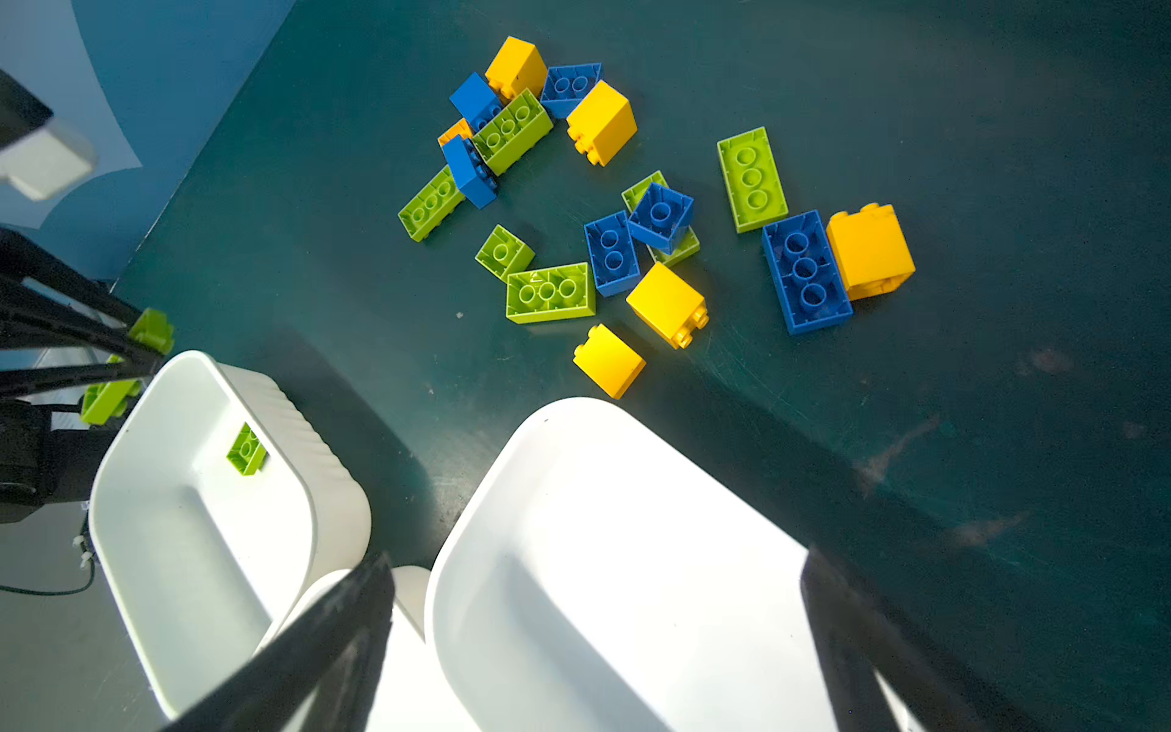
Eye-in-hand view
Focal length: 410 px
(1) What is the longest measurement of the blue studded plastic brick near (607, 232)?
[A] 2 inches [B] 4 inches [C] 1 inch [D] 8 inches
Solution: A
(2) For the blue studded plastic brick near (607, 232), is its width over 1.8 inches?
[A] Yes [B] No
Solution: B
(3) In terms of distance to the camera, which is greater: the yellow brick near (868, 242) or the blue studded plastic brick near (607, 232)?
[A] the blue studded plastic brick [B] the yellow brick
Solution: A
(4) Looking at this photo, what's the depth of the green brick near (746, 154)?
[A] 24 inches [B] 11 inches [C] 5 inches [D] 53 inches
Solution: B
